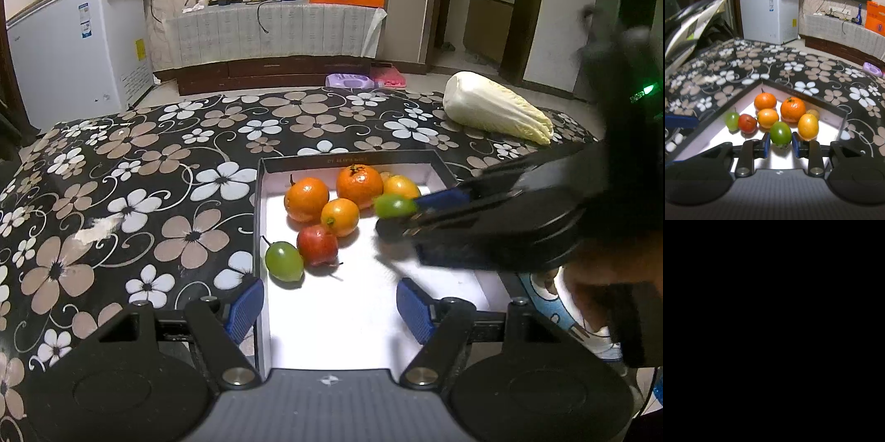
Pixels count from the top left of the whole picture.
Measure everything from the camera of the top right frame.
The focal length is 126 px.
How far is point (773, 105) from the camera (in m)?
0.209
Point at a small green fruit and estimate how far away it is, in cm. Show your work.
Pixel: (781, 133)
Opposite edges: (774, 143), (787, 125)
Size in the image = √((787 − 774)² + (143 − 125)²) = 22 px
Real size ≈ 2.6 cm
Depth = focal length × real size / size in the image = 126 × 2.6 / 22 = 14.9 cm
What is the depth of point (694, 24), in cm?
68.5
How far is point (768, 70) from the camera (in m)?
0.343
